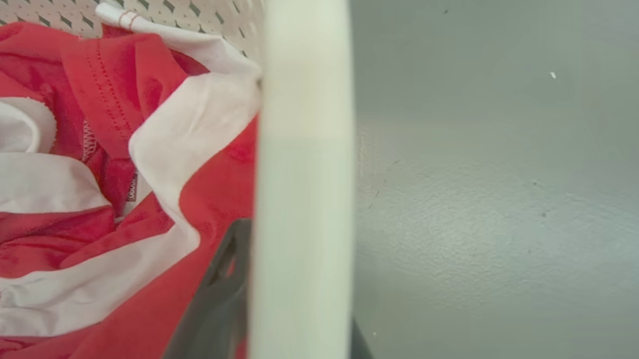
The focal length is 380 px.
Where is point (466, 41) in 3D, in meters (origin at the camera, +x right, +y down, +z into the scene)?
(0.074, -0.069, 0.211)

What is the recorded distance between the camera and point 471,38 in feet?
0.69

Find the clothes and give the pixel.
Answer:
(18, 205)

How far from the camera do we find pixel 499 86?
205 millimetres

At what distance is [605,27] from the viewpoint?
0.21 meters

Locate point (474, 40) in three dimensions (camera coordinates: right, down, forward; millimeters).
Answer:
(78, -70, 211)

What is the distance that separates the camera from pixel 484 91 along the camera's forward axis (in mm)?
205

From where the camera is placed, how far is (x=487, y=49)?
0.21 m

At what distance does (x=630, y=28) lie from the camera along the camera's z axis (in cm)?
20.8

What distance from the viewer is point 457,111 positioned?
20.2cm

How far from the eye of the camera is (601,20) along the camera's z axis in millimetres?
210
